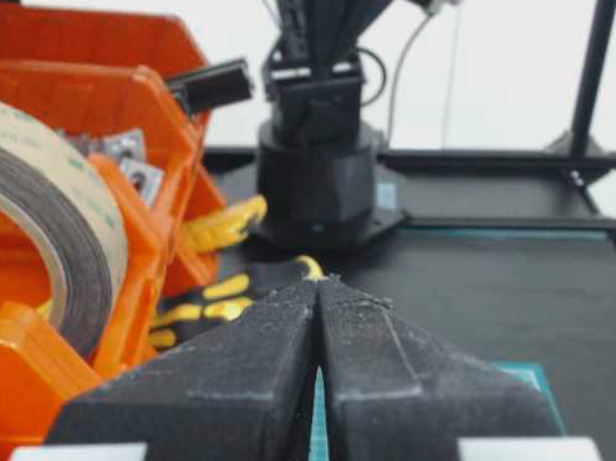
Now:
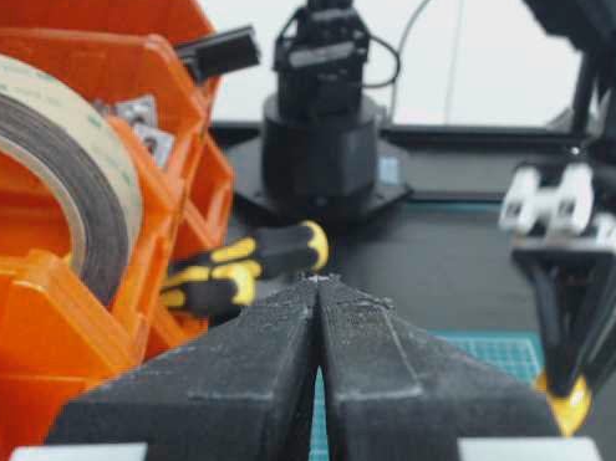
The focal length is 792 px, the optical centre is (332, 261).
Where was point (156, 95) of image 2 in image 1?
[144, 128]
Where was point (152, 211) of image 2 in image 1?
[139, 252]
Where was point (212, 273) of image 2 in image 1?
[203, 312]
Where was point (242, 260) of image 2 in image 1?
[234, 297]
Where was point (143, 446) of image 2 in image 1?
on the gripper
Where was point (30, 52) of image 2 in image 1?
[13, 86]
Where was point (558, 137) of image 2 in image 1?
[557, 160]
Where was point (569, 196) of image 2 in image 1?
moved
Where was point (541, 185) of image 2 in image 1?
moved
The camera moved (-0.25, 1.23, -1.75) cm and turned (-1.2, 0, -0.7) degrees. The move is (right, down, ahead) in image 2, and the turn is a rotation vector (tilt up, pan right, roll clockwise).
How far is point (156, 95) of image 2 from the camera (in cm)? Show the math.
In image 1: (144, 128)
Lens distortion: small
Without the rotation = (144, 128) rotated by (1.2, 0, 0.7) degrees = (145, 109)
Parallax in y = 109 − 95 = 14 px
Pixels from centre = 109 − 261 = -152 px
Depth = (focal length × move down − pixels from centre × move ahead) / parallax = (792 × 1.23 − (-152) × (-1.75)) / 14 = (974.16 − 266) / 14 = 708.16 / 14 = 50.6 cm
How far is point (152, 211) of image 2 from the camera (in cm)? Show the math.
In image 1: (139, 252)
Lens distortion: small
Without the rotation = (139, 252) rotated by (1.2, 0, 0.7) degrees = (139, 233)
Parallax in y = 233 − 211 = 22 px
Pixels from centre = 233 − 261 = -28 px
Depth = (focal length × move down − pixels from centre × move ahead) / parallax = (792 × 1.23 − (-28) × (-1.75)) / 22 = (974.16 − 49) / 22 = 925.16 / 22 = 42.1 cm
